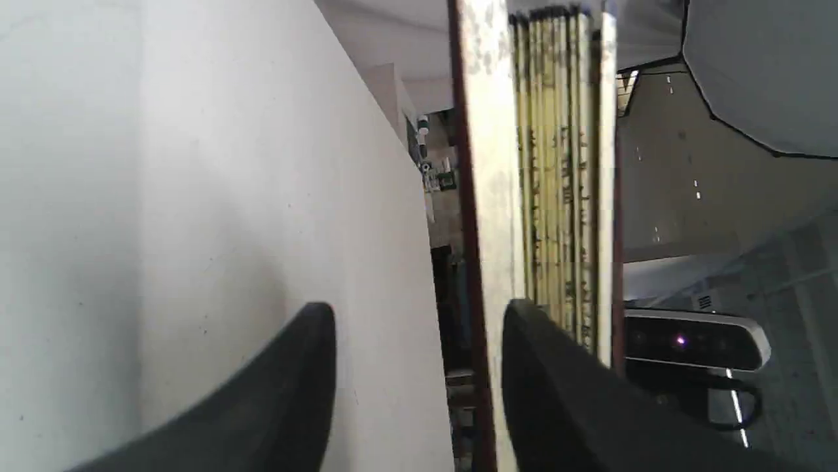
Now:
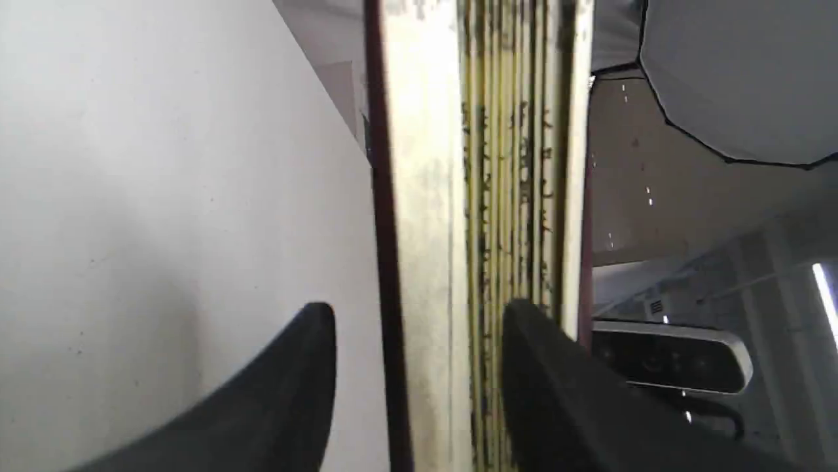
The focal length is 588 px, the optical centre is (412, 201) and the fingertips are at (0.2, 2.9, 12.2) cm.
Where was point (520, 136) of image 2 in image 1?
[561, 152]
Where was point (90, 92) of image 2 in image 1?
[204, 121]
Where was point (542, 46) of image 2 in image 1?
[576, 84]
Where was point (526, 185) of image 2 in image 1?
[568, 190]
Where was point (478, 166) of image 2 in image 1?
[529, 175]
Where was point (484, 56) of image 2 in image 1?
[531, 92]
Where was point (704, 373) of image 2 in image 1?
[726, 353]
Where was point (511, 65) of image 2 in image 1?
[552, 100]
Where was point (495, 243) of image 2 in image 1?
[545, 235]
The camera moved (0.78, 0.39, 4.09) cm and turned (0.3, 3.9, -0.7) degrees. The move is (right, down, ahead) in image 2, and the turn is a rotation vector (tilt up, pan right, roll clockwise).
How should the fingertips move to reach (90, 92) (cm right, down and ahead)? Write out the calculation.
Match in image 1: (204, 121)
Lens distortion: small
With the camera's turn undone = (204, 121) rotated by (-0.3, -3.9, 0.7) degrees = (159, 119)
Parallax in x = 159 - 90 = 69 px
Pixels from centre = 159 - 412 = -253 px
Depth = (focal length × move right - pixels from centre × move ahead) / parallax = (588 × 0.78 - (-253) × 4.09) / 69 = (458.64 - (-1034.77)) / 69 = 1493.41 / 69 = 21.6 cm
Right of the camera = (x - centre x) × depth / focal length = (90 - 412) × 21.6 / 588 = -11.8 cm
Down from the camera = (y - centre y) × depth / focal length = (92 - 201) × 21.6 / 588 = -4.0 cm
From the fingertips = (right, down, depth) - fingertips = (-11.8, -4.0, 21.6) - (0.2, 2.9, 12.2) = (-12.0, -6.9, 9.4) cm
Between the fingers? no
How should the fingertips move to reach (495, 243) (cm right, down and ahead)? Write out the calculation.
Match in image 1: (545, 235)
Lens distortion: small
With the camera's turn undone = (545, 235) rotated by (-0.3, -3.9, 0.7) degrees = (503, 239)
Parallax in x = 503 - 495 = 8 px, too small to triangulate
Depth by eye ≈ 13.6 cm
Right of the camera = (x - centre x) × depth / focal length = (495 - 412) × 13.6 / 588 = 1.9 cm
Down from the camera = (y - centre y) × depth / focal length = (243 - 201) × 13.6 / 588 = 1.0 cm
From the fingertips = (right, down, depth) - fingertips = (1.9, 1.0, 13.6) - (0.2, 2.9, 12.2) = (1.7, -1.9, 1.4) cm
Between the fingers? no
